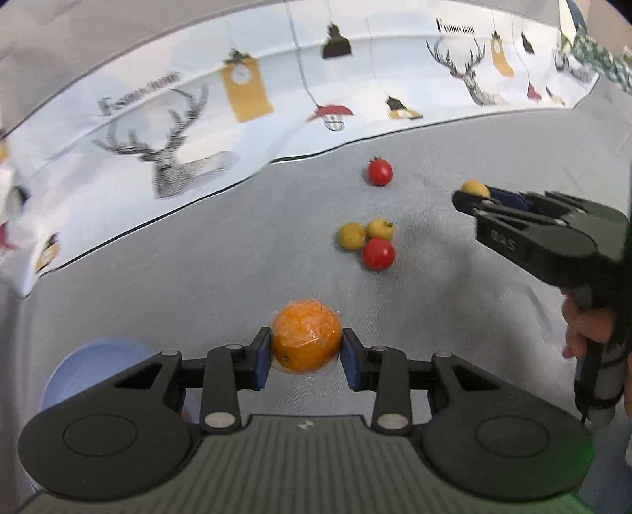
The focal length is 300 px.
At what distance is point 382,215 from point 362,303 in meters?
0.108

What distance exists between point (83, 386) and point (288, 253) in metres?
0.251

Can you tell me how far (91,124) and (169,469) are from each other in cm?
47.7

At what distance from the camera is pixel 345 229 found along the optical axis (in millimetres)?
283

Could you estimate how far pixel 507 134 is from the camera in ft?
1.317

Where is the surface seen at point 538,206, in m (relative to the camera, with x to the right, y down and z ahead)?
(0.189, -0.047, 0.183)

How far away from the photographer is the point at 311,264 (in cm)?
28.1

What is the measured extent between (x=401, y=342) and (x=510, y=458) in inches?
7.85

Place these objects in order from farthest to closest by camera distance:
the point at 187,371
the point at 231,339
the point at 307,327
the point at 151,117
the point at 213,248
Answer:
the point at 151,117 > the point at 213,248 > the point at 231,339 > the point at 307,327 > the point at 187,371

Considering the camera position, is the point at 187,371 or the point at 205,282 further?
the point at 205,282

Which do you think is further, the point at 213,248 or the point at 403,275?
the point at 213,248

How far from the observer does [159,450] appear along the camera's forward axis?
0.046 meters

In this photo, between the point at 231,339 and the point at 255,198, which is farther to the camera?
the point at 255,198

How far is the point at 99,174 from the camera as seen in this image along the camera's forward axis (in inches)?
14.39

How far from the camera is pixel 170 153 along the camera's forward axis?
385 mm

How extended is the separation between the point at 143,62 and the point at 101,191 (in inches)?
8.08

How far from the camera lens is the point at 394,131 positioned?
39.5cm

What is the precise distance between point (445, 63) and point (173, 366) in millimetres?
665

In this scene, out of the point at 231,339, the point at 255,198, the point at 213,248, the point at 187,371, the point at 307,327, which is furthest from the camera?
the point at 255,198

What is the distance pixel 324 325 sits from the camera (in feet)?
0.440

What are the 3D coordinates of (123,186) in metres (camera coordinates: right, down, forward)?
(-0.277, -0.115, 0.364)

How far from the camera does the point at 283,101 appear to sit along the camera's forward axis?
41.8cm

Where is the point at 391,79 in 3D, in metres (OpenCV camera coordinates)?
(0.153, -0.339, 0.450)
